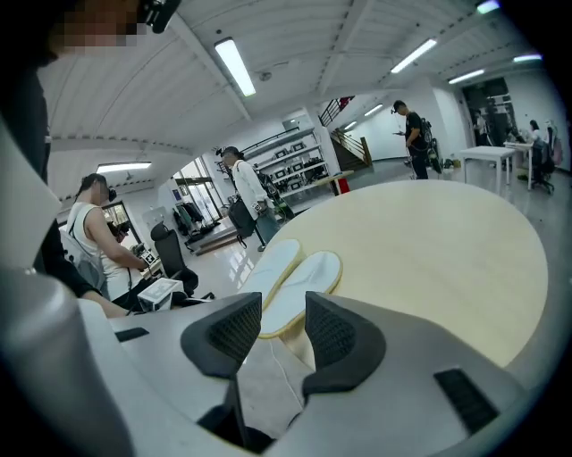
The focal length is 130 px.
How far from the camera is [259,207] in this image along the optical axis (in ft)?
4.780

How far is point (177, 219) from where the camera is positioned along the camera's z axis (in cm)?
390.6

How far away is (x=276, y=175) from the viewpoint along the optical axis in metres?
3.107

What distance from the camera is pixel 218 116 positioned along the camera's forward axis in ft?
7.644

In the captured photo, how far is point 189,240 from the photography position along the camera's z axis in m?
4.051

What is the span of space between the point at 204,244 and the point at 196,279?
2.822 m

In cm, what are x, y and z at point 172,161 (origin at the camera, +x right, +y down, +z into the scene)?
(-296.9, -176.5, 286.3)

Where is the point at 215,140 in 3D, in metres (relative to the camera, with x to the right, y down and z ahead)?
(-1.796, -2.302, 3.071)

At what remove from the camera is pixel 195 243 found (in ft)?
13.083

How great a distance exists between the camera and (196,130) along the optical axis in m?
2.412

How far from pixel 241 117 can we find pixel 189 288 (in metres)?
3.774

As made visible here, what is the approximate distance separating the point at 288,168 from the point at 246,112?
1.590m

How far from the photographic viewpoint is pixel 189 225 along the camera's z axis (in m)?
4.129

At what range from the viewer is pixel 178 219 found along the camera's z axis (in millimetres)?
3911

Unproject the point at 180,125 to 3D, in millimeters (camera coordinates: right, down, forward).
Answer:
(-2031, -1999, 1918)
